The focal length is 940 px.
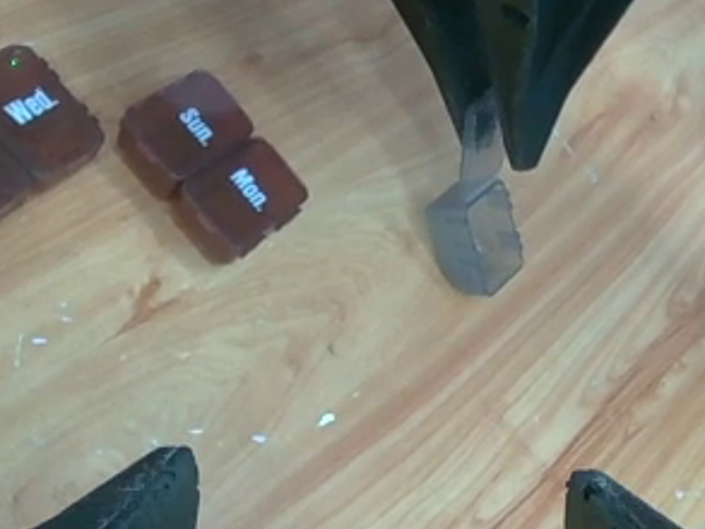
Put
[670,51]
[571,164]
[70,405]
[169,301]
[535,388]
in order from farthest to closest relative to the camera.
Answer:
1. [670,51]
2. [571,164]
3. [535,388]
4. [169,301]
5. [70,405]

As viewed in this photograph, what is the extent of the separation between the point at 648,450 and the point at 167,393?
205 millimetres

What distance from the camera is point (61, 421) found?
27.6cm

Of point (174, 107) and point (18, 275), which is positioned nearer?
point (18, 275)

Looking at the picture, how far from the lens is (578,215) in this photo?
1.374ft

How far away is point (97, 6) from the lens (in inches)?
13.46

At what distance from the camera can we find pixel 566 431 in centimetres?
36.6

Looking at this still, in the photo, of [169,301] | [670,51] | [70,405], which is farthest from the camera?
[670,51]

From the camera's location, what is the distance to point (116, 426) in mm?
284

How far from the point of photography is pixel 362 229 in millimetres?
358

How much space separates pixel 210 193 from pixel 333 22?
121 mm

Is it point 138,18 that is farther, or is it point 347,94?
point 347,94

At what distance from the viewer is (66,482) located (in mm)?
270

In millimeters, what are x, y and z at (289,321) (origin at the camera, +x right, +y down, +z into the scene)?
(-22, 20, 327)

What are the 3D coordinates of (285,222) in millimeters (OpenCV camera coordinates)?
(-22, -13, 318)

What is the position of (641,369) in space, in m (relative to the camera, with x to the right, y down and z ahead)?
(0.125, 0.045, 0.401)

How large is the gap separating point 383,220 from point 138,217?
3.79 inches

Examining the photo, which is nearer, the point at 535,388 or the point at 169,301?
the point at 169,301

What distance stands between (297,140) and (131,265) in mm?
87

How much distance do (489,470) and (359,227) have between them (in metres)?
0.103

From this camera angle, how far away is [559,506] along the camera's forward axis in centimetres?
35.1

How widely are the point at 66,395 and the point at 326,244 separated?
111 millimetres

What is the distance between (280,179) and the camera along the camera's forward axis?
1.049ft
